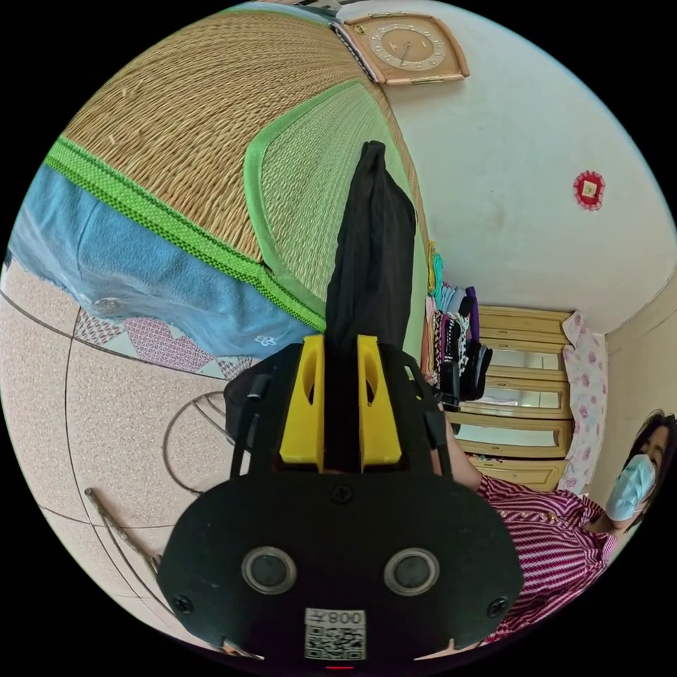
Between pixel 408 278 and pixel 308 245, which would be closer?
pixel 308 245

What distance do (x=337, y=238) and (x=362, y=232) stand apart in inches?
2.44

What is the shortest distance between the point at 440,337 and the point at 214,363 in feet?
5.123

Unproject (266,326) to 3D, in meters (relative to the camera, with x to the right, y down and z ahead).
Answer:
(-0.097, -0.025, 0.248)

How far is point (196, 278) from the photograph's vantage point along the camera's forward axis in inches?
5.91

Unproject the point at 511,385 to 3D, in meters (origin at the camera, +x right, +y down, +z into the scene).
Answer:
(2.436, 0.570, 2.158)

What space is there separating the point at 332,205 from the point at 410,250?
1.519 feet

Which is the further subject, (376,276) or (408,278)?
(408,278)

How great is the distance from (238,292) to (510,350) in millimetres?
3327

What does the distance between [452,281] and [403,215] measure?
2269mm

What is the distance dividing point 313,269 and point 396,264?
0.354 metres

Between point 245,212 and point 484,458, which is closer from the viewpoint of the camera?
point 245,212

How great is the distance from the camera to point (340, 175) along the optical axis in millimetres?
315

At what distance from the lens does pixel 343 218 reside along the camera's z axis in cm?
32.5

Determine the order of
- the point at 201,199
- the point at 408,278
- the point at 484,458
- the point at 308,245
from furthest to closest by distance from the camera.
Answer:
1. the point at 484,458
2. the point at 408,278
3. the point at 308,245
4. the point at 201,199

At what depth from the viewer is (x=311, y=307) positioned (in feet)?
0.850

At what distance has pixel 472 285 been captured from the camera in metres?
2.319

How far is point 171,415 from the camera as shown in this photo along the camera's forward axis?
0.702m

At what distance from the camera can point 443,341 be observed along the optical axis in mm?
1437

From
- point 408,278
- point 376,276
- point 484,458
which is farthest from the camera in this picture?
point 484,458

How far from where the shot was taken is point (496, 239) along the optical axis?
59.09 inches

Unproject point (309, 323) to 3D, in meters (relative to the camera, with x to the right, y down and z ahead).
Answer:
(-0.043, -0.029, 0.261)

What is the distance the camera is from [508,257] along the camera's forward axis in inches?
63.61
